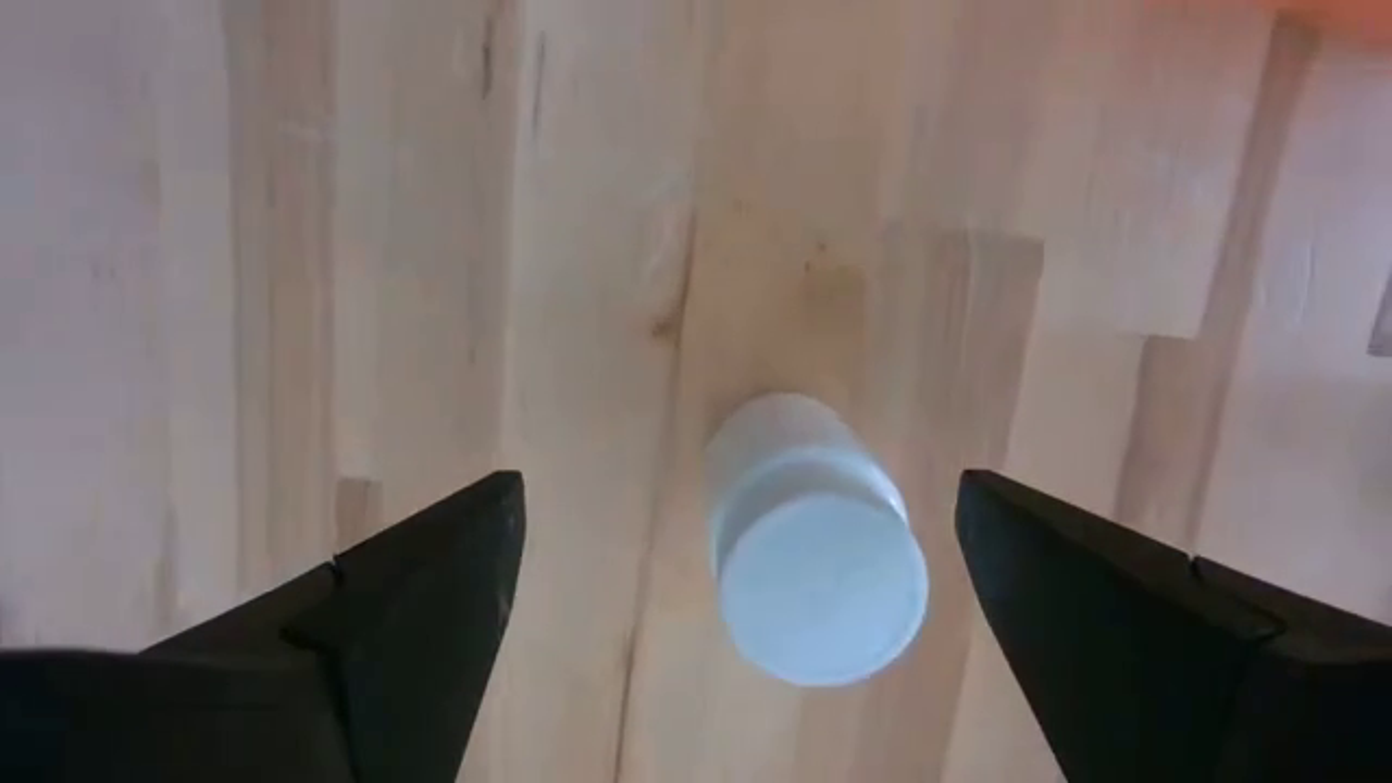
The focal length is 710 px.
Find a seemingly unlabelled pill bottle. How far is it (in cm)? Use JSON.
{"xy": [812, 538], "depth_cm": 11.7}
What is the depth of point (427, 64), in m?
0.167
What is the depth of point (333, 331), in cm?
18.0
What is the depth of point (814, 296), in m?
0.178
